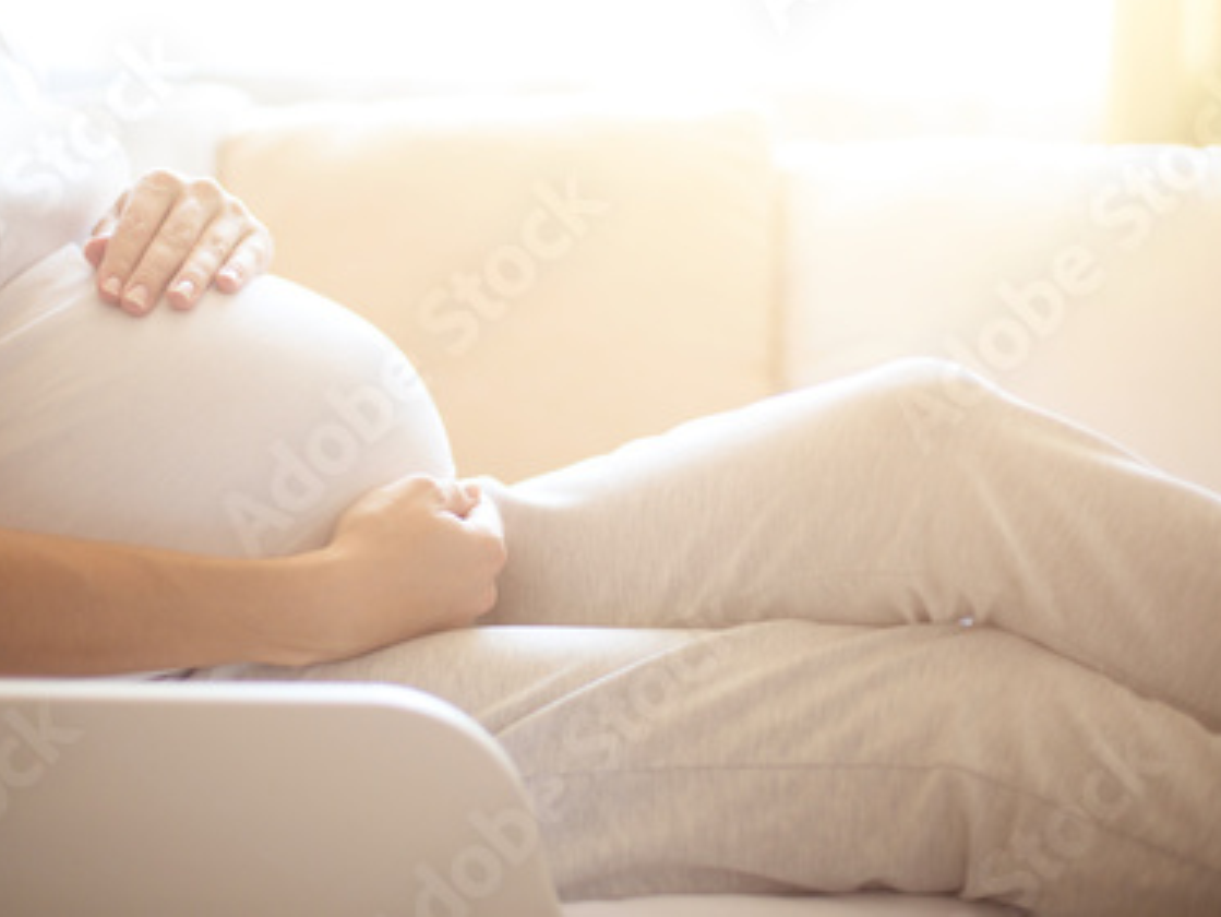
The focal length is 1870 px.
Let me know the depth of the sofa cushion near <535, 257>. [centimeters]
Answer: about 121cm
